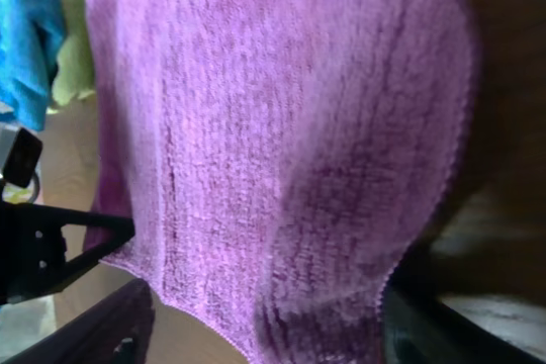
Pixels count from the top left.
<question>How far is the fingertip position from the lilac cloth at pixel column 285, row 105, in millimeters?</question>
<answer>71 mm.</answer>
<question>side-to-side offset of the blue cloth at pixel column 15, row 43 from fingertips
In millimeters, please.</question>
<answer>Left by 233 mm.</answer>
<question>How far ahead along the tool axis is the blue cloth at pixel column 15, row 43 from the TCP, in millimeters?</question>
<answer>258 mm.</answer>
<question>Seen from my wrist camera, is the blue cloth at pixel column 15, row 43 above or below my line, and how far, in millimeters?</question>
<answer>Up by 61 mm.</answer>
